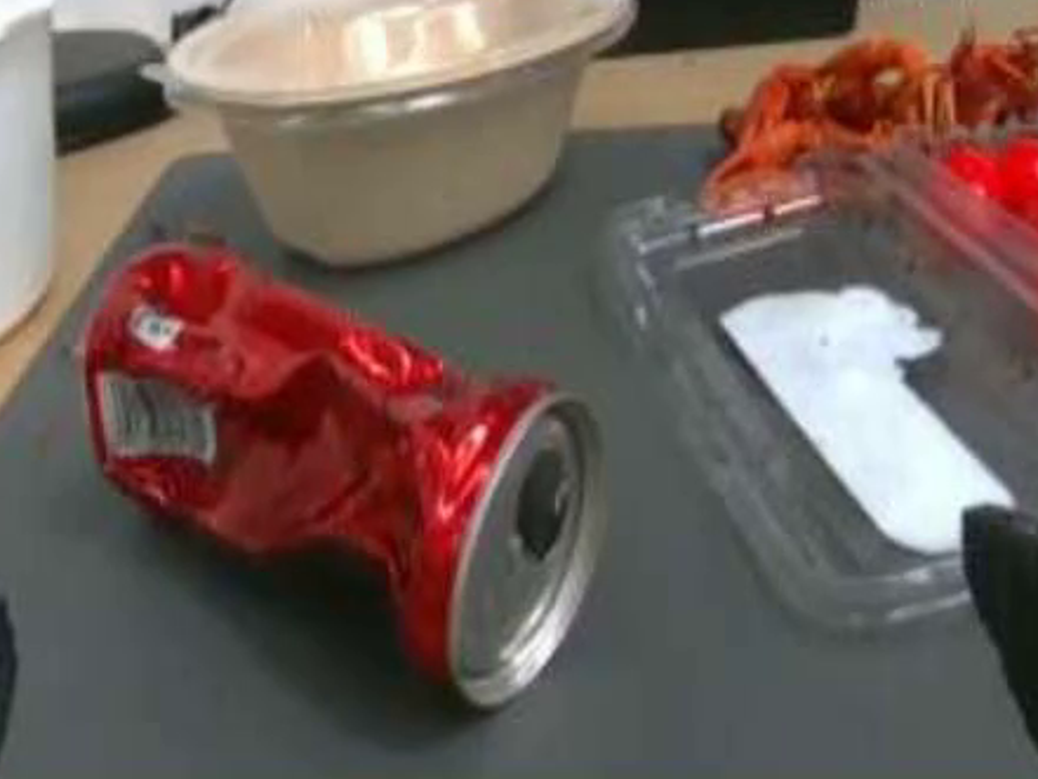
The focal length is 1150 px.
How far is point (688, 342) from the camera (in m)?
0.352
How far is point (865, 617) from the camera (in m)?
0.243
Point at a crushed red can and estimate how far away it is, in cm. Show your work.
Pixel: (257, 415)
Edge pixels: (102, 296), (584, 588)
Apparent size = sqrt((584 - 102)^2 + (588 - 296)^2) = 564 px
Real size: about 13.2 cm
Distance from the camera = focal length * real size / apparent size = 1150 * 13.2 / 564 = 26.9 cm
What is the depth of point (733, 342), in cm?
35.7
